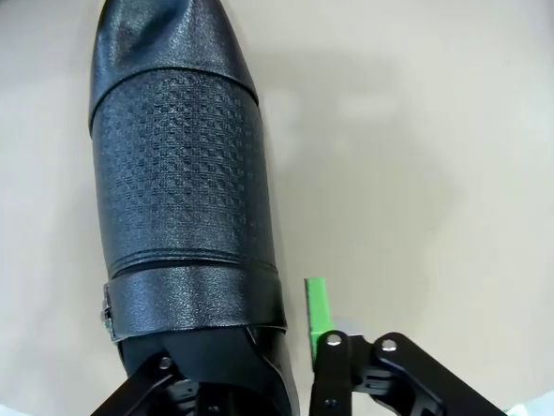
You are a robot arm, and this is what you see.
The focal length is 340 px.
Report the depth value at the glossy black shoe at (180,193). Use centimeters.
12 cm

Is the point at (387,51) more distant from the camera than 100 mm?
yes

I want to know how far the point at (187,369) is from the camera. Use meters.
0.10 m

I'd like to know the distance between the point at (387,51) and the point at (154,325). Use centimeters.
16 cm

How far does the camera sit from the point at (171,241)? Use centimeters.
11 cm

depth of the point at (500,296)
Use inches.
8 in

